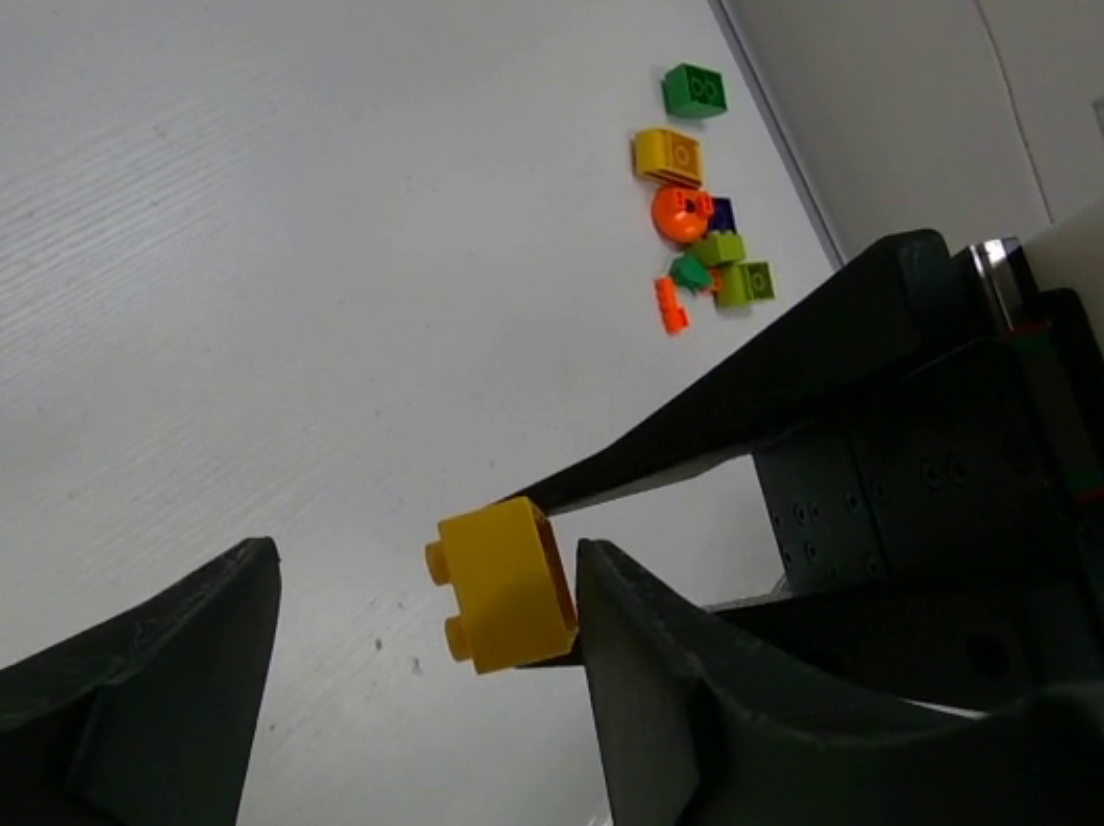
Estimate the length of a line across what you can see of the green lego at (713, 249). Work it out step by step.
Actual size: about 4.0 cm
Endpoints: (689, 249), (744, 249)
Size in pixels = 744 - 689 = 55 px
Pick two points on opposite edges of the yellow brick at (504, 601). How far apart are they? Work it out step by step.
Actual size: about 3.1 cm
Endpoints: (481, 509), (521, 665)
Size in pixels = sqrt((521 - 481)^2 + (665 - 509)^2) = 161 px
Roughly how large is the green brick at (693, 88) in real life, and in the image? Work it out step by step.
Actual size: about 3.9 cm
Endpoints: (691, 65), (696, 116)
Size in pixels = sqrt((696 - 691)^2 + (116 - 65)^2) = 51 px
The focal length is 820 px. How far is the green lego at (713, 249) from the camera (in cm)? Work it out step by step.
Distance = focal length * actual size / size in pixels = 820 * 4.0 / 55 = 59.6 cm
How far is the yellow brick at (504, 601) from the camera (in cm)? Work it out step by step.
Distance = focal length * actual size / size in pixels = 820 * 3.1 / 161 = 15.8 cm
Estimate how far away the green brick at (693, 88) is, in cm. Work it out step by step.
Distance = focal length * actual size / size in pixels = 820 * 3.9 / 51 = 62.7 cm
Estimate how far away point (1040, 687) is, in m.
0.123
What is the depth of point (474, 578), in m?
0.160
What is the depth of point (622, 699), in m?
0.105
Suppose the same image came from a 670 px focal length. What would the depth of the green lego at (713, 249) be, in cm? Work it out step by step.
Distance = focal length * actual size / size in pixels = 670 * 4.0 / 55 = 48.7 cm
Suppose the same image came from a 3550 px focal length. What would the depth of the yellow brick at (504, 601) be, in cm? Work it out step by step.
Distance = focal length * actual size / size in pixels = 3550 * 3.1 / 161 = 68.4 cm
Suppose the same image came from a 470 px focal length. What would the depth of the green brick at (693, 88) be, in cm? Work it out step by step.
Distance = focal length * actual size / size in pixels = 470 * 3.9 / 51 = 35.9 cm
